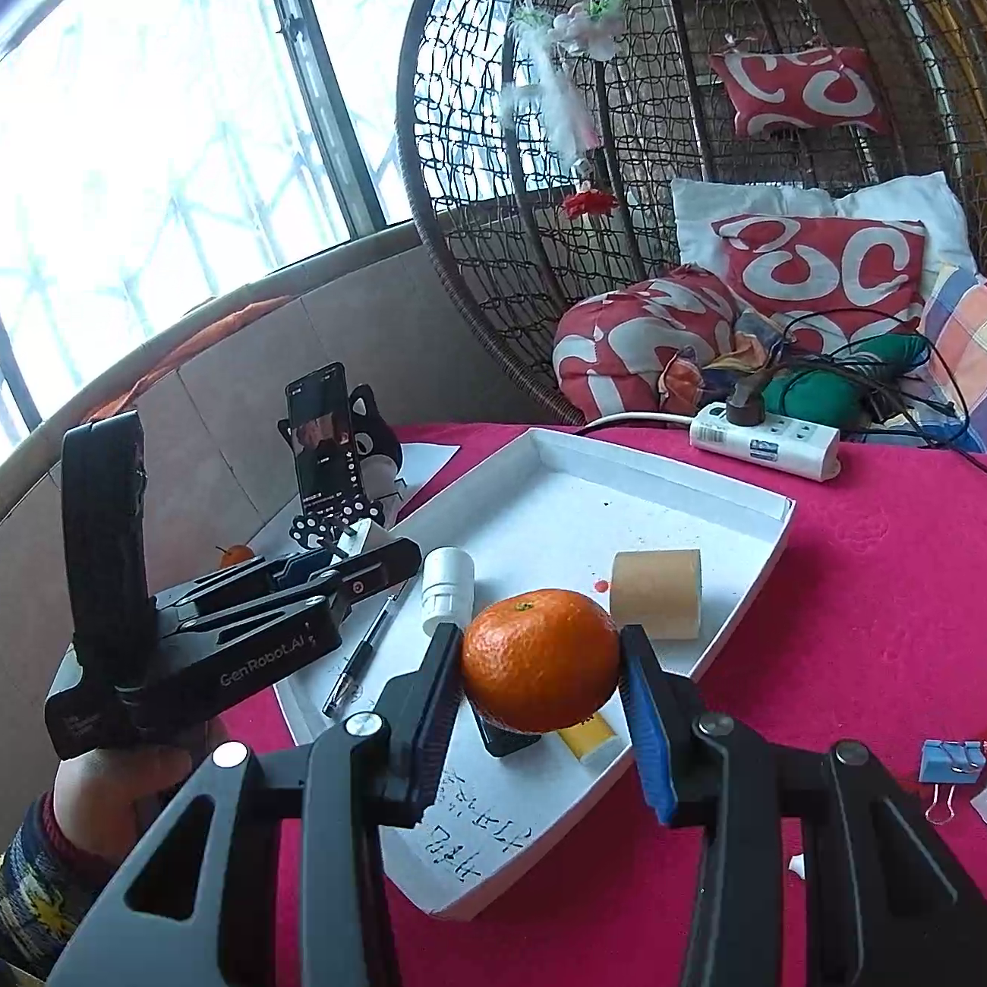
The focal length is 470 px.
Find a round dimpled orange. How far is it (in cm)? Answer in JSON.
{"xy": [541, 659], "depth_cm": 9.9}
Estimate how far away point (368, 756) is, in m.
0.069
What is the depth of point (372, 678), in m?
0.297
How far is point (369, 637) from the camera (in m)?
0.320
